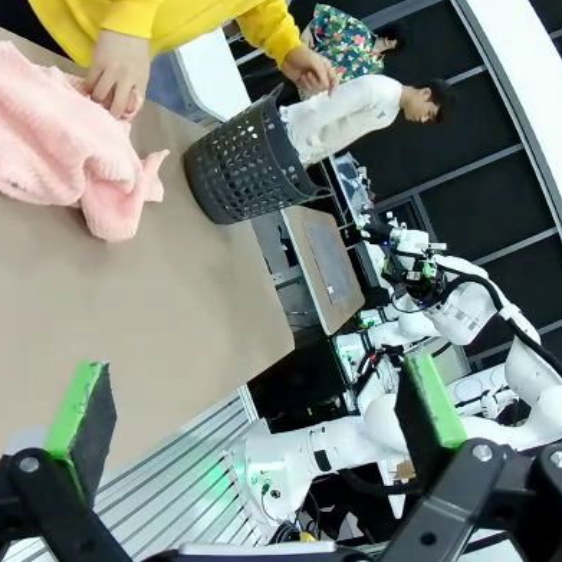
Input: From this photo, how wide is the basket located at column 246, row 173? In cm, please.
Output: 22.7 centimeters.
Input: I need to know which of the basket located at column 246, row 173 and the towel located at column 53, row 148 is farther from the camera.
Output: The basket.
